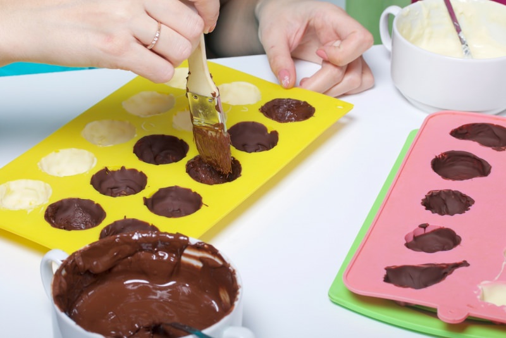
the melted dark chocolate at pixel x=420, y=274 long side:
0.056 metres
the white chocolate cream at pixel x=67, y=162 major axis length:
0.045 metres
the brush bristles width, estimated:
0.025 metres
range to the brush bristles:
0.710 metres
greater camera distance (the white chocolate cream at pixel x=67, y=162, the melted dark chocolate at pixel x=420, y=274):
the white chocolate cream
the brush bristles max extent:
0.040 metres
